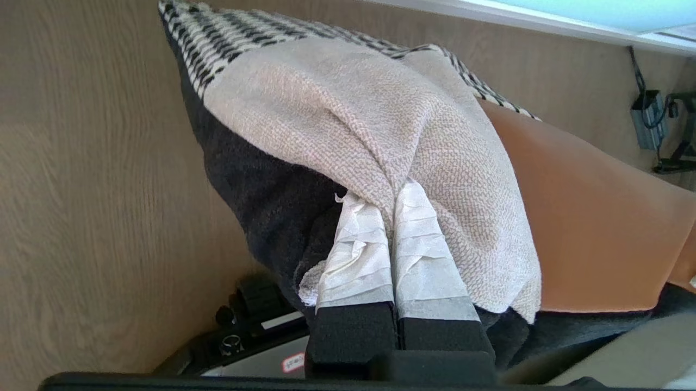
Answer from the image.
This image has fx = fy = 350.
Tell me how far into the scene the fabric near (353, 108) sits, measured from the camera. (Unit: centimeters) about 11.8 centimeters
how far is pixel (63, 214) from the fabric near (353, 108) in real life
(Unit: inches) about 22.0 inches
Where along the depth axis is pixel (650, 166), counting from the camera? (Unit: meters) about 1.353 meters
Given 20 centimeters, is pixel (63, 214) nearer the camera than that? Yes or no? no
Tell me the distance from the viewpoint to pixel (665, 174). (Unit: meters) about 1.403 meters
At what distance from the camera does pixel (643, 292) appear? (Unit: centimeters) about 19.4 centimeters
